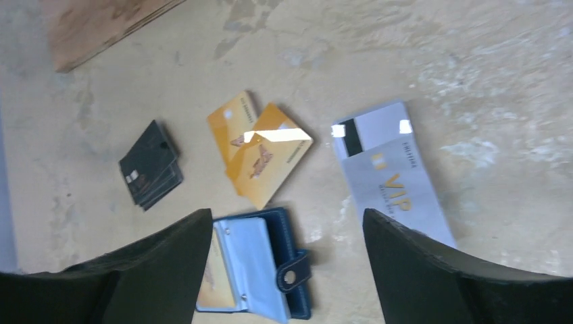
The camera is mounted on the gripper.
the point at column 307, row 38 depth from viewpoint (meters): 0.24
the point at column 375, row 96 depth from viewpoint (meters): 0.22
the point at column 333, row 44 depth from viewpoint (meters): 0.23
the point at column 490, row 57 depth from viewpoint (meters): 0.19
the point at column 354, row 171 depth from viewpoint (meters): 0.22
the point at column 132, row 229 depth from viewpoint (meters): 0.39
